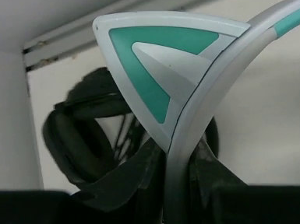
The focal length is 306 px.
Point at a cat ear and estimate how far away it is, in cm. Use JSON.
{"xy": [157, 64], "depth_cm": 10.8}
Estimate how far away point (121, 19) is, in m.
0.106
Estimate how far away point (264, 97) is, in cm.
32.2
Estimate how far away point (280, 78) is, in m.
0.316
